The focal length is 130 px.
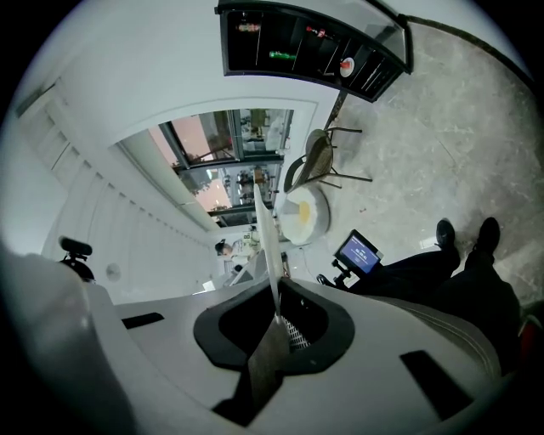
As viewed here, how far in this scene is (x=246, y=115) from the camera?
125.8cm

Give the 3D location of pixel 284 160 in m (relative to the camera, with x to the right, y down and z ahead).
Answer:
(0.111, -0.872, 1.892)

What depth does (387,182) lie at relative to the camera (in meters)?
0.732

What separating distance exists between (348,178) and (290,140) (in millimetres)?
832

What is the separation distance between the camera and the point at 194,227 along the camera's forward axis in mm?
3195

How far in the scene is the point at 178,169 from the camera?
161.0 centimetres

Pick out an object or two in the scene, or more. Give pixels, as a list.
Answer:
- plate (265, 230)

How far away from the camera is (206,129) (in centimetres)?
125.2

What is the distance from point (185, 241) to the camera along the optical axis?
2995 millimetres

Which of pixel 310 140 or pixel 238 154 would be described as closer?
pixel 310 140

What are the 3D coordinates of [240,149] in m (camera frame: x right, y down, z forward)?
(-0.498, -0.910, 1.583)

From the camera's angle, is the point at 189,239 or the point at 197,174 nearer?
the point at 197,174

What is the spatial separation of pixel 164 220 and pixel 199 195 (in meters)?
0.961

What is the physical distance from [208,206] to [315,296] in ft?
10.354

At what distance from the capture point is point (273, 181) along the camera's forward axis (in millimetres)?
2530

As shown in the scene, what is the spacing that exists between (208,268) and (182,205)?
2.607 m

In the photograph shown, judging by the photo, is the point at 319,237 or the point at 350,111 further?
the point at 319,237

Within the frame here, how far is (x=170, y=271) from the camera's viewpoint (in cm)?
214.9
